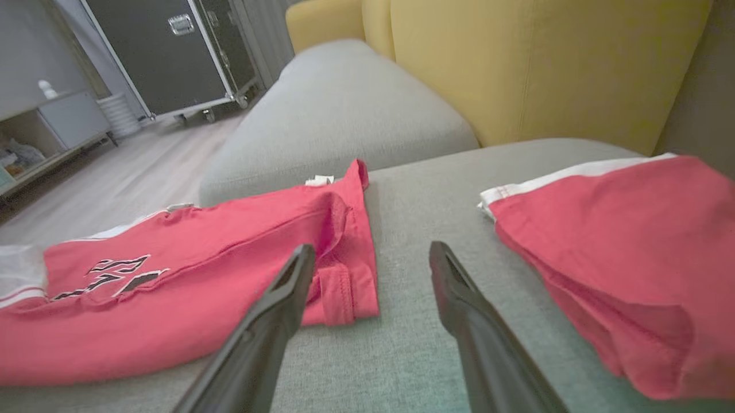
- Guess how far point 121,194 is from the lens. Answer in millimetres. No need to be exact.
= 1479
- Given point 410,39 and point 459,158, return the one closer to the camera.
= point 459,158
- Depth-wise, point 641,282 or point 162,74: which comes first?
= point 641,282
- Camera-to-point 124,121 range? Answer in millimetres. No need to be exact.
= 2561
